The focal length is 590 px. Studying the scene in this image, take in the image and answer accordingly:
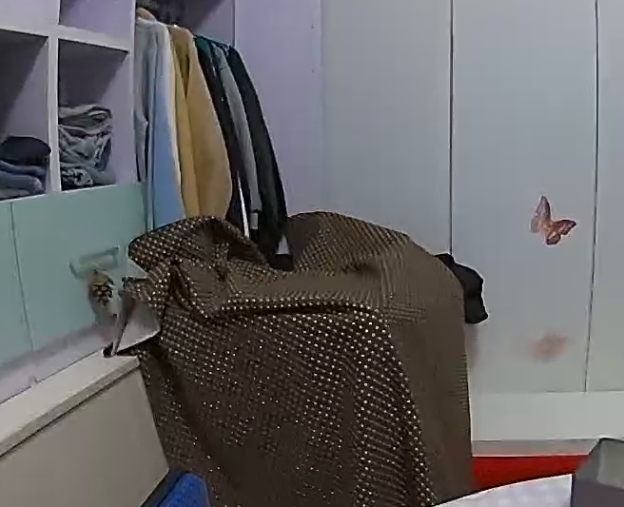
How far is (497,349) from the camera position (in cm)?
158.4

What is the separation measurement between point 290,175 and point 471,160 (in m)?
0.492

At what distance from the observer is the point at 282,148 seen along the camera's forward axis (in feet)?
5.229

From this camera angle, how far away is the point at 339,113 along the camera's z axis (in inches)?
63.29

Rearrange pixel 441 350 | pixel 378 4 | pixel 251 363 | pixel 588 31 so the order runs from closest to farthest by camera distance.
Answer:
pixel 251 363 < pixel 441 350 < pixel 588 31 < pixel 378 4

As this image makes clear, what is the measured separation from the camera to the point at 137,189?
3.754 ft

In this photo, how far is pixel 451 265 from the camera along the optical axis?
1.363m

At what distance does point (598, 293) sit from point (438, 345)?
687 mm

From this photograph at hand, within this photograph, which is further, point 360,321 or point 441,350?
point 441,350

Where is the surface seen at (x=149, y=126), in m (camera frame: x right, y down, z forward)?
(-0.341, -0.260, 1.159)

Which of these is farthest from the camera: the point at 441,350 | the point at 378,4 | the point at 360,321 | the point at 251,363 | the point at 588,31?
the point at 378,4

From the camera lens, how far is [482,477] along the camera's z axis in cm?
128.8

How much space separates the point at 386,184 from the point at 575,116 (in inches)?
21.59

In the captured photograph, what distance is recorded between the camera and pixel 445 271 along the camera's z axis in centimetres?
125.6

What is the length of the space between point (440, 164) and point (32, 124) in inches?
41.24

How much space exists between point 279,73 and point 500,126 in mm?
621

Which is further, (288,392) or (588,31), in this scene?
(588,31)

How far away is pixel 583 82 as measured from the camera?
4.588 feet

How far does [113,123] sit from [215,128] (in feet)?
0.760

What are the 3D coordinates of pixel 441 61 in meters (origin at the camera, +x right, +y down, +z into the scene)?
(0.333, -0.528, 1.505)

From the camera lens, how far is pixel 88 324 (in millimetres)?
1003

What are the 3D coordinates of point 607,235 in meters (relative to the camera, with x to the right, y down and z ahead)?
(0.793, -0.061, 1.441)

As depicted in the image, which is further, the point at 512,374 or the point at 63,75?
the point at 512,374
